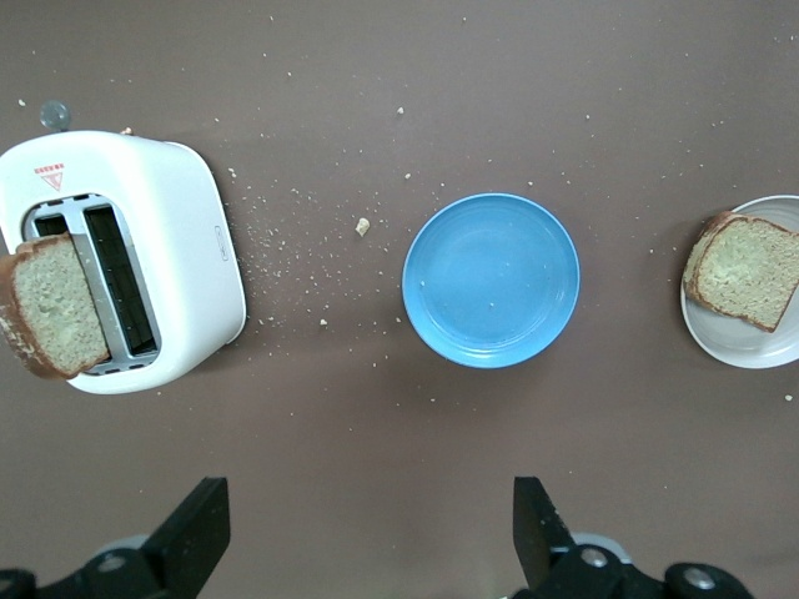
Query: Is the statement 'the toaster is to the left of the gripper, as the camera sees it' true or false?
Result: true
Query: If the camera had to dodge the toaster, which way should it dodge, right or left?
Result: right
